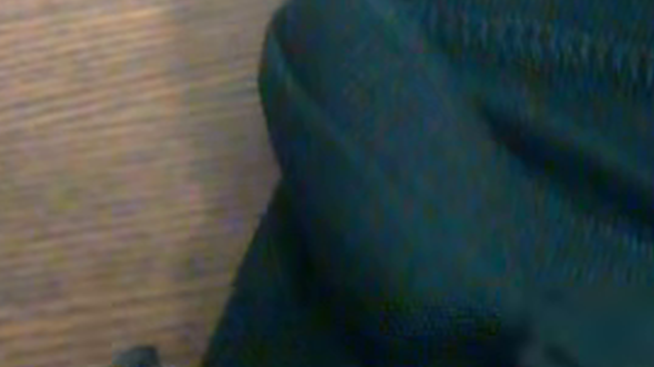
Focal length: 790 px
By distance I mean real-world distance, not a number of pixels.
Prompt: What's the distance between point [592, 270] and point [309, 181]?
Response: The distance is about 37 millimetres.

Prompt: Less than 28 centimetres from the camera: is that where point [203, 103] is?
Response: yes

